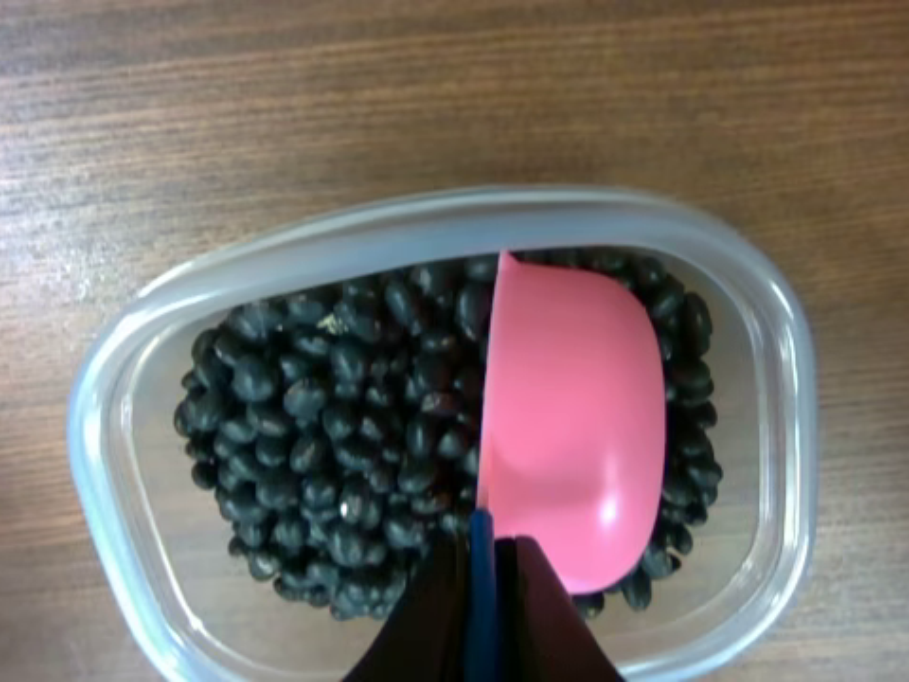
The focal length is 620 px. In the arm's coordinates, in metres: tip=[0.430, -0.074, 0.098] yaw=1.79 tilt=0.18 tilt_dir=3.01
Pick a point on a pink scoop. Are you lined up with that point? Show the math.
Pink scoop: pixel (576, 404)
Spot straight below the gripper: (480, 489)
Error right in the picture: about 0.019 m
Error up in the picture: about 0.015 m
Picture right, in the arm's axes = (cos(yaw), sin(yaw)) = (cos(1.79), sin(1.79)) = (-0.217, 0.976)
Picture up, in the arm's axes = (-sin(yaw), cos(yaw)) = (-0.976, -0.217)
Move = error right * picture right + error up * picture up = 0.019 * (-0.217, 0.976) + 0.015 * (-0.976, -0.217) = (-0.019, 0.015) m
Target = tip + move = (0.430, -0.074) + (-0.019, 0.015) = (0.411, -0.059) m
Length of the move = sqrt((-0.019)^2 + 0.015^2) = 0.024 m
Lined up (within 0.02 m)? 0.024 >= 0.02, so no
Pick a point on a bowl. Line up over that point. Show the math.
Bowl: pixel (218, 609)
Spot straight below the gripper: (480, 489)
Error right in the picture: about -0.092 m
Error up in the picture: about -0.095 m
Picture right, in the arm's axes = (cos(yaw), sin(yaw)) = (cos(1.79), sin(1.79)) = (-0.217, 0.976)
Picture up, in the arm's axes = (-sin(yaw), cos(yaw)) = (-0.976, -0.217)
Move = error right * picture right + error up * picture up = -0.092 * (-0.217, 0.976) + (-0.095) * (-0.976, -0.217) = (0.113, -0.069) m
Target = tip + move = (0.430, -0.074) + (0.113, -0.069) = (0.543, -0.143) m
Length of the move = sqrt(0.113^2 + (-0.069)^2) = 0.132 m
Already lined up (within 0.02 m)? 0.132 >= 0.02, so no
